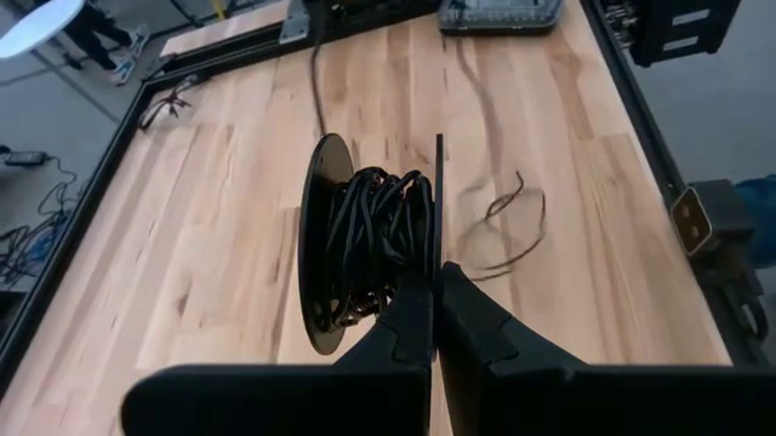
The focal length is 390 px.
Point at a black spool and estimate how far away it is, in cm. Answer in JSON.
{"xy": [363, 257], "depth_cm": 11.9}
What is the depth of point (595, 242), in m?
0.341
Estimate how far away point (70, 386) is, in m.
0.430
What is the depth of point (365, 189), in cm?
12.4
